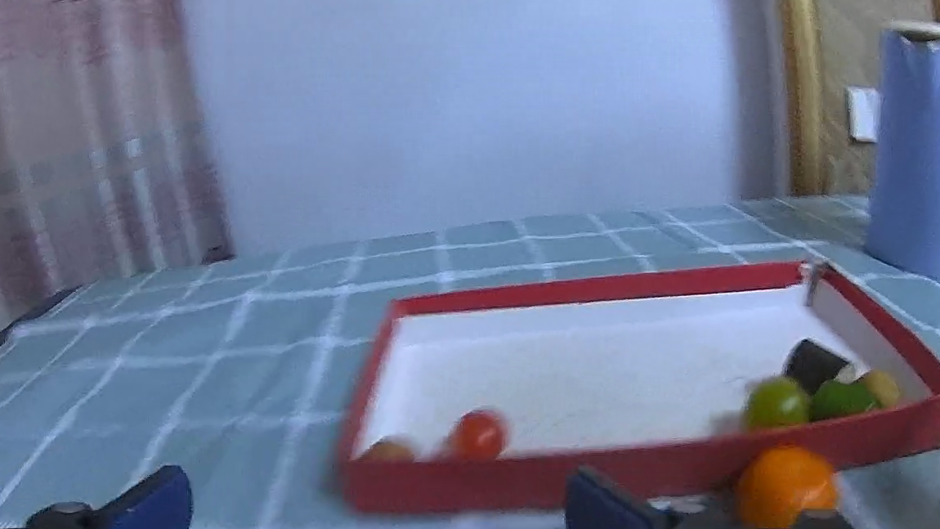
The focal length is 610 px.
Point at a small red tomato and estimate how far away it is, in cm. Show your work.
Pixel: (479, 437)
Endpoints: (450, 434), (506, 434)
Apparent size = 506 - 450 = 56 px
Real size: about 2.6 cm
Distance from the camera = focal length * real size / apparent size = 610 * 2.6 / 56 = 28.3 cm
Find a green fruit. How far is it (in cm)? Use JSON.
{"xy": [779, 403], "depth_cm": 24.1}
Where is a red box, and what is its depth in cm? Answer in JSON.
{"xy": [624, 378], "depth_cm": 33.3}
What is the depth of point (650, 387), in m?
0.320
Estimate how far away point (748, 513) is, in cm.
19.8
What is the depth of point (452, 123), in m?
1.138
